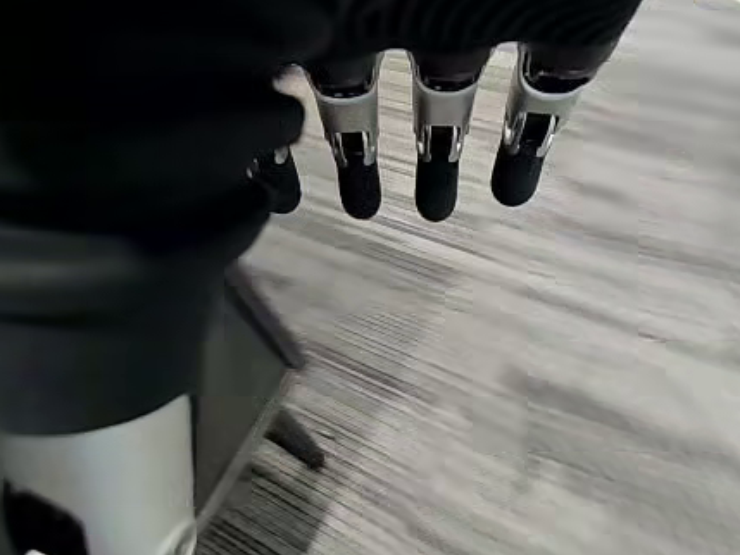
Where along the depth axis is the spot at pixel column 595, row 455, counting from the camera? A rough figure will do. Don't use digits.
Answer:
Fifty-seven centimetres.
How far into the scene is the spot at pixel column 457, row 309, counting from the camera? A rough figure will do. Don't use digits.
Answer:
Seventy-one centimetres.
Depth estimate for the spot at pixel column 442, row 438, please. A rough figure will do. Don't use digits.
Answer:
Sixty-one centimetres.
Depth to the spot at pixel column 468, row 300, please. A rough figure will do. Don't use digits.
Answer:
Seventy-one centimetres.
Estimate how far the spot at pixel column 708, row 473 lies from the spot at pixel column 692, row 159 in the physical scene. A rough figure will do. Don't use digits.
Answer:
Forty-six centimetres.
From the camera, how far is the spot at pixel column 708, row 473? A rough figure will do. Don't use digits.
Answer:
Fifty-four centimetres.
